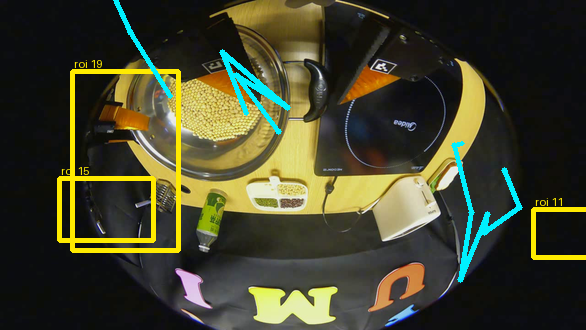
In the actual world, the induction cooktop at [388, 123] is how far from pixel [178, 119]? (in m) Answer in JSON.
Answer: {"result_m": 0.328}
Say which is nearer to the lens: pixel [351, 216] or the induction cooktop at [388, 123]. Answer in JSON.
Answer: {"result": "induction cooktop at [388, 123]"}
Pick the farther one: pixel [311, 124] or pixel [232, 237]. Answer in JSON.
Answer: {"result": "pixel [232, 237]"}
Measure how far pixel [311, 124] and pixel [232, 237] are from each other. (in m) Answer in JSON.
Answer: {"result_m": 0.572}
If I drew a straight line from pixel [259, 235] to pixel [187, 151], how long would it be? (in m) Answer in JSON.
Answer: {"result_m": 0.461}
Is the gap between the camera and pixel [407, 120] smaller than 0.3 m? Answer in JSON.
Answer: {"result": true}
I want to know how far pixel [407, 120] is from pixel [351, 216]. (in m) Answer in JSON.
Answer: {"result_m": 0.507}
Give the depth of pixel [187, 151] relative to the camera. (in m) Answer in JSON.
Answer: {"result_m": 0.205}
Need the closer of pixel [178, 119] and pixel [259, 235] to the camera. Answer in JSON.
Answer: {"result": "pixel [178, 119]"}
